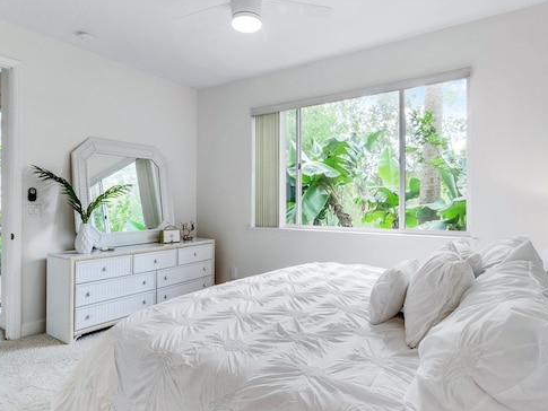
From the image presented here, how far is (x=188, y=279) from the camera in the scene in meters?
3.79

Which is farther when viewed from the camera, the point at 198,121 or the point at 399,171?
the point at 198,121

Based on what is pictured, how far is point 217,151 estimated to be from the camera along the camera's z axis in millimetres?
4407

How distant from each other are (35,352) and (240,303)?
203cm

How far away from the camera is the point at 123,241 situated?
3.61 meters

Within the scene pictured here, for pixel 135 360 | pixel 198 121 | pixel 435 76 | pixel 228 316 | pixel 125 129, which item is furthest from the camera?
pixel 198 121

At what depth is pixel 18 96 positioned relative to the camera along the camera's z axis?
3.04 metres

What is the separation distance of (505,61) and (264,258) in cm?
290

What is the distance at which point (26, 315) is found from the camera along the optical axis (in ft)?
9.90

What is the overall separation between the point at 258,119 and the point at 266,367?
133 inches

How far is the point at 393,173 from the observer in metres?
3.33

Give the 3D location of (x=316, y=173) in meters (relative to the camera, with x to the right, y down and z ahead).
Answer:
(0.48, -0.35, 3.80)

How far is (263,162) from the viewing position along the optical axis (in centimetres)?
400

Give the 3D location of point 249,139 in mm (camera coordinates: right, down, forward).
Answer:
(-295, -787, 4114)

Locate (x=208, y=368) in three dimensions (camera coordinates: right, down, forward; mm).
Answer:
(-217, 544, 1110)

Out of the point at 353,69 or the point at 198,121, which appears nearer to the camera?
the point at 353,69

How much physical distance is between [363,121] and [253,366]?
3016mm

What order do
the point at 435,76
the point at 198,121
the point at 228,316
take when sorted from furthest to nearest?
the point at 198,121 > the point at 435,76 > the point at 228,316

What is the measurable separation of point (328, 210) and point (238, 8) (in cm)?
219

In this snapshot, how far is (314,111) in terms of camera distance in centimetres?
383

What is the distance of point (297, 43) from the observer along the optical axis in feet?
10.6

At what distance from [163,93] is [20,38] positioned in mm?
1455

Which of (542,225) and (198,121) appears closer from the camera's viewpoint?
(542,225)
